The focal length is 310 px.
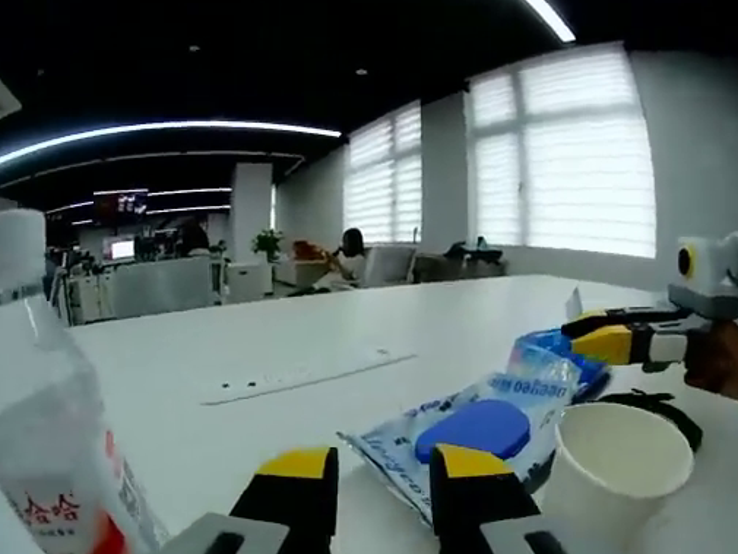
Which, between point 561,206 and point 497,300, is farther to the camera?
point 561,206

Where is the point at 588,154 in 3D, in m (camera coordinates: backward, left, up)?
(-1.856, -1.692, 1.018)

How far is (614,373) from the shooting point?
0.317m

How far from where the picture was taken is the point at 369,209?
4.541 m

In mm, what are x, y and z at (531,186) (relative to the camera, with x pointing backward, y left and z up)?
(-2373, -1399, 823)

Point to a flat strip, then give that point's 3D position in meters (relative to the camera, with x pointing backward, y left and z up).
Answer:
(303, 373), at (-0.392, 0.089, -0.126)

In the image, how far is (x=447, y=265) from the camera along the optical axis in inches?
112.82

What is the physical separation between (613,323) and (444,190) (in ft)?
10.697

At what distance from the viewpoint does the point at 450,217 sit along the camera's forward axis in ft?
10.484

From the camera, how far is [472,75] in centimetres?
285.6

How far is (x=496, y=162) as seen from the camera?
268.4 cm

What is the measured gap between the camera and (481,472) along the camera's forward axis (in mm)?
77

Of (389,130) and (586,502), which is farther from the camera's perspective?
(389,130)

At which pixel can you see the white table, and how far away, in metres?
[369, 328], 0.632 metres

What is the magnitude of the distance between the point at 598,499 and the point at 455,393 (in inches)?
9.15

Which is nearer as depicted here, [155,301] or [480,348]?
[480,348]

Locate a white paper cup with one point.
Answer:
[617,467]

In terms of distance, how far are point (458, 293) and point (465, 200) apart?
215.9 centimetres

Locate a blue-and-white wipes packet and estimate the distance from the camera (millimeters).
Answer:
(463,429), 220 millimeters

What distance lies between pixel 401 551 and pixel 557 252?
2.578m

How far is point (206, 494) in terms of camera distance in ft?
0.512

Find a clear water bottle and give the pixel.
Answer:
[25,401]
